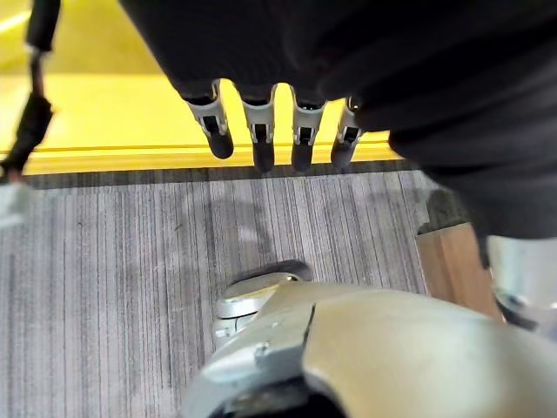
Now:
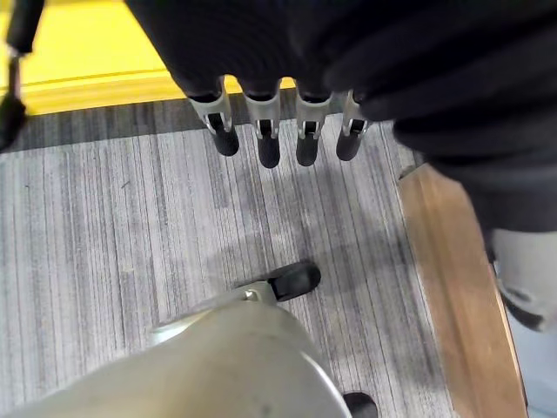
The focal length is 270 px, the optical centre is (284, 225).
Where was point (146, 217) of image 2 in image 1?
[196, 259]
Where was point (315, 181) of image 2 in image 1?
[347, 231]
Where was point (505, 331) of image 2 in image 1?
hidden
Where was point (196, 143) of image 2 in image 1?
[244, 192]
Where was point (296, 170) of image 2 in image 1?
[331, 221]
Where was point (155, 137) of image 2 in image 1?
[207, 184]
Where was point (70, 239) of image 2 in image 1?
[121, 277]
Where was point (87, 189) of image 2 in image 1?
[140, 229]
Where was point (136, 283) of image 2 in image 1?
[184, 323]
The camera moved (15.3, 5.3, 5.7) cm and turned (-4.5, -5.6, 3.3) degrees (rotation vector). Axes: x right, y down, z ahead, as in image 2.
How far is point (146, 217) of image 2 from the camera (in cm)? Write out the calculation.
In image 1: (196, 259)
Lens distortion: small
With the camera's turn undone = (196, 259) rotated by (4.5, 5.6, -3.3) degrees = (226, 241)
Disparity in x = 226 - 146 = 80 px
Pixels from centre = 226 - 284 = -58 px
Depth = (focal length * move right - pixels from centre * move ahead) / disparity = (270 * 15.3 - (-58) * 5.7) / 80 = (4131 - (-330.6)) / 80 = 4461.6 / 80 = 55.8 cm
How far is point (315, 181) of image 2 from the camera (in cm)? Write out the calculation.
In image 1: (347, 231)
Lens distortion: small
With the camera's turn undone = (347, 231) rotated by (4.5, 5.6, -3.3) degrees = (375, 205)
Disparity in x = 375 - 315 = 60 px
Pixels from centre = 375 - 284 = 91 px
Depth = (focal length * move right - pixels from centre * move ahead) / disparity = (270 * 15.3 - 91 * 5.7) / 60 = (4131 - 518.7) / 60 = 3612.3 / 60 = 60.2 cm
